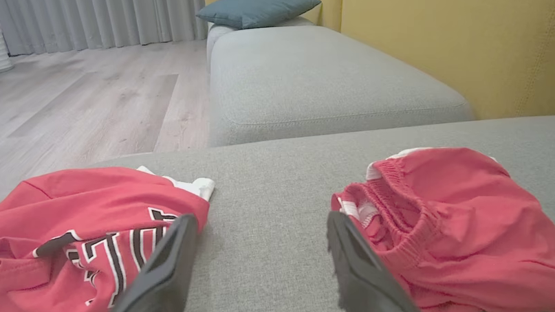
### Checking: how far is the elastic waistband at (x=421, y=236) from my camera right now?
20.9 centimeters

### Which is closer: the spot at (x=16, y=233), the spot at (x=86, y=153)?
the spot at (x=16, y=233)

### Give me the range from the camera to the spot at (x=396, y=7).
113.5 centimeters

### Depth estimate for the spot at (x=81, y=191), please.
27.9 centimeters

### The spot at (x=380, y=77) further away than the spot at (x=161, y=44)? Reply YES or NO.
NO

